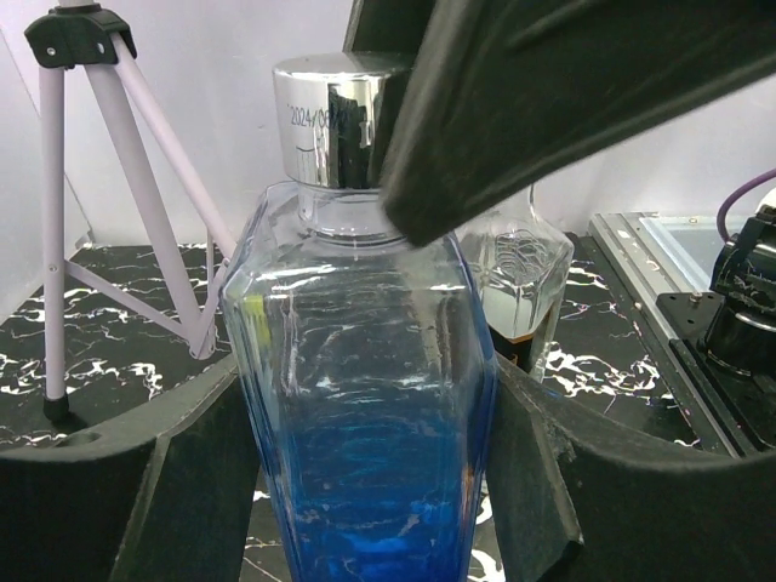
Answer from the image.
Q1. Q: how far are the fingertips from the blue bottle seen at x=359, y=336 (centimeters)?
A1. 5.8

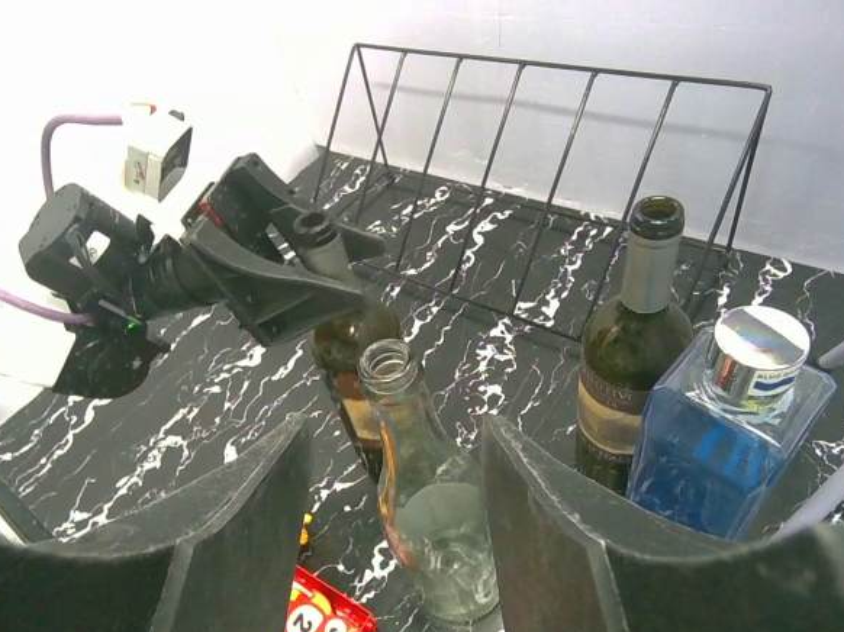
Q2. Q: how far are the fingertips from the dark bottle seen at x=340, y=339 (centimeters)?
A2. 27.6

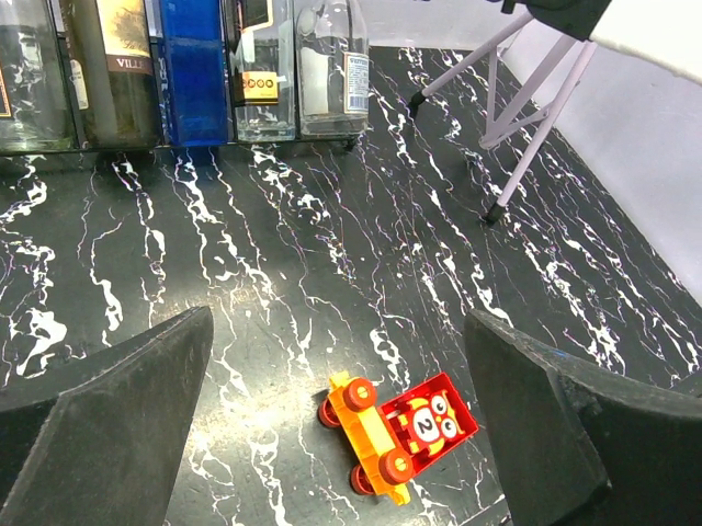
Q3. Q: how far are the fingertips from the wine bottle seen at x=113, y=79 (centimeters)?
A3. 39.9

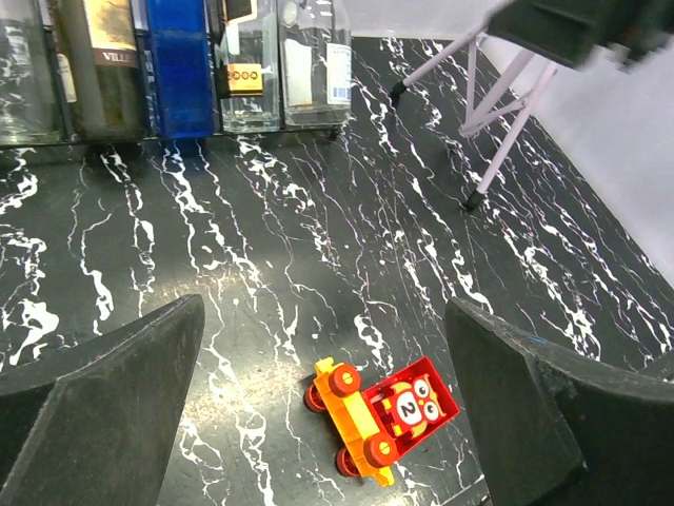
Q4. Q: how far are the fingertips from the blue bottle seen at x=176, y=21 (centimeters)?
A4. 41.6

